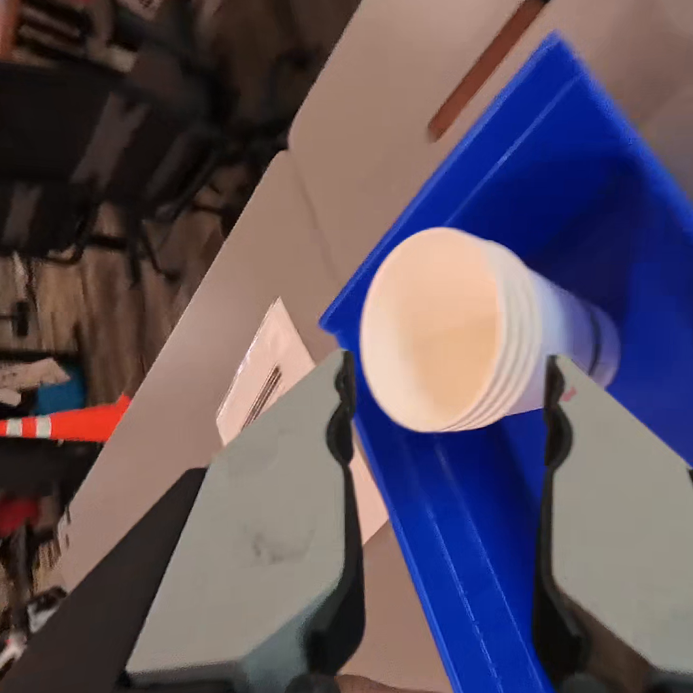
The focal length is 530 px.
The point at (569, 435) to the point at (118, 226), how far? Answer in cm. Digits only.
401
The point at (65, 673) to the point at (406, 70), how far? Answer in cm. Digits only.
48
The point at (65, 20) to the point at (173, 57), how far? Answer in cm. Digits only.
123
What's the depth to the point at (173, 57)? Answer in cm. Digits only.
159
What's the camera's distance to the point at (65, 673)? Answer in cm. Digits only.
7
